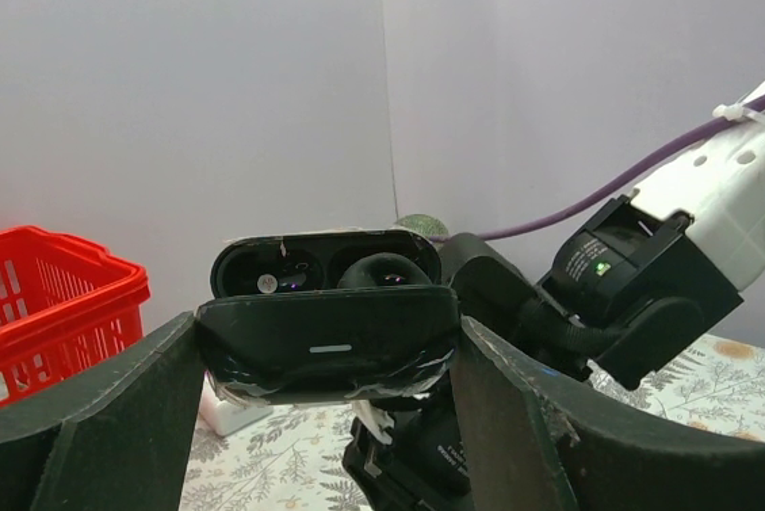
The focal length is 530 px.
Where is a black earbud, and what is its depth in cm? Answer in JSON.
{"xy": [381, 270], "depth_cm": 14.3}
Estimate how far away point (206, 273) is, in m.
0.843
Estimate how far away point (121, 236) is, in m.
0.743
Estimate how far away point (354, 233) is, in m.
0.155
